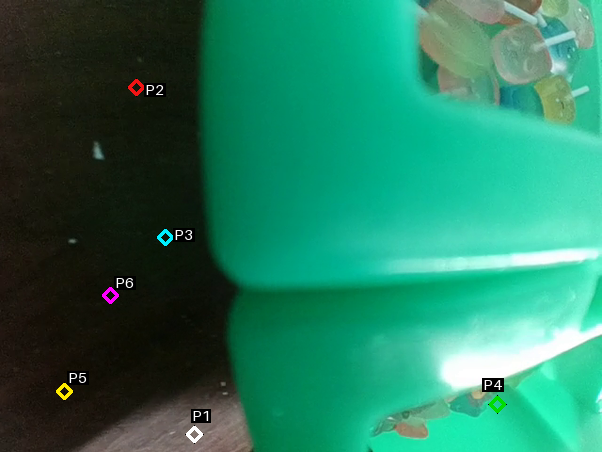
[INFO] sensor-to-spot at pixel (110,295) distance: 3 in.
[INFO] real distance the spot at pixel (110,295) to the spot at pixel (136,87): 2 in.
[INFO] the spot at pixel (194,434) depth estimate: 4 in.
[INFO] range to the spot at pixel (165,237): 3 in.
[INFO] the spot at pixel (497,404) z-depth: 5 in.
